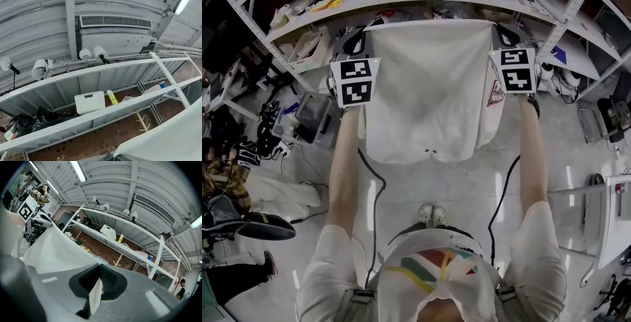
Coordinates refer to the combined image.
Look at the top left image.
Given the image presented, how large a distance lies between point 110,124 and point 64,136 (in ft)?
2.08

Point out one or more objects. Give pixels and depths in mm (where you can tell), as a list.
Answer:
- white fabric garment (190,136)
- brick wall (79,145): 1024 mm

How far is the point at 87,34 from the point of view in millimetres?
1422

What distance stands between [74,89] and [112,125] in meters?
0.71

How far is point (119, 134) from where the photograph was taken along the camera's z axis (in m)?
1.16

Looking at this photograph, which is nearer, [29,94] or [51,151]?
[29,94]

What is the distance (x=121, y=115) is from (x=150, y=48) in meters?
1.76

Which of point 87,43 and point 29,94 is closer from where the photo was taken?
point 29,94

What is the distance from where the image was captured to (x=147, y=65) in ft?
4.05

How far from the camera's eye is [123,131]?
1181mm

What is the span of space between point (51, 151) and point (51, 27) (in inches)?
67.75

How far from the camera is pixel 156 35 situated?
211.3 cm

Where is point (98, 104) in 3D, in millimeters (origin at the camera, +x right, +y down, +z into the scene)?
(-19, 180, 731)

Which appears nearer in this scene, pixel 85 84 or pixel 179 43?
pixel 85 84

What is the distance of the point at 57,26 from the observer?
142.1 centimetres

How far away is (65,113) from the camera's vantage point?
0.72 m

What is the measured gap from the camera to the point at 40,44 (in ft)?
4.94

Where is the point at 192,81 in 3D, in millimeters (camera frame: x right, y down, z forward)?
(1301, -67, 1072)
